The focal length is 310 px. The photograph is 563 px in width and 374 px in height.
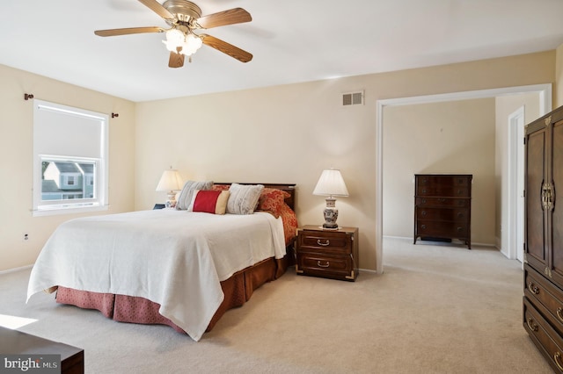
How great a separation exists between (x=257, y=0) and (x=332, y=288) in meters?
2.81

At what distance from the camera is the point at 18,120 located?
3900 millimetres

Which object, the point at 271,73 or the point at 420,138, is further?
the point at 420,138

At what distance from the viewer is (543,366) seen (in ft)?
6.27

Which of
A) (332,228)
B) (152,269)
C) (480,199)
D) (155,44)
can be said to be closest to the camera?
(152,269)

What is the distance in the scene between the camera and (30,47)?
3.25 meters

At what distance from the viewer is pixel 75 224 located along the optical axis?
2.76 meters

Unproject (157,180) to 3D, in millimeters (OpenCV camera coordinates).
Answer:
(-2148, -115, 5379)

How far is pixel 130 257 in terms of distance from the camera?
2.41 m

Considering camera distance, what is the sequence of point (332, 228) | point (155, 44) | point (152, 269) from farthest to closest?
point (332, 228) → point (155, 44) → point (152, 269)

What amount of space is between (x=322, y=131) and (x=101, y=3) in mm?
2714

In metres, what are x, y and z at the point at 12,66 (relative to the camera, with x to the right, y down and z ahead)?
(-3.30, -1.48, 3.79)

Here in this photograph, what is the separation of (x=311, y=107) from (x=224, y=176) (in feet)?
5.51

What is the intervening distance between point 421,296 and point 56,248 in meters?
3.46

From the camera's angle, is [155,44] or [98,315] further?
[155,44]

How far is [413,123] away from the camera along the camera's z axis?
6.18 meters

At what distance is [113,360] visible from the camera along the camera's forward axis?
1.96 m

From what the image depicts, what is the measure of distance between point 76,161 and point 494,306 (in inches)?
219

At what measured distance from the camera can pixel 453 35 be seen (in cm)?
290

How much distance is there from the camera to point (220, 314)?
99.7 inches

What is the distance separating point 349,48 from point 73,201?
439cm

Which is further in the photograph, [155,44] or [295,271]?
[295,271]

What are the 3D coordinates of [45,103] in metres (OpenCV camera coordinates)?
(-3.17, -1.13, 4.16)
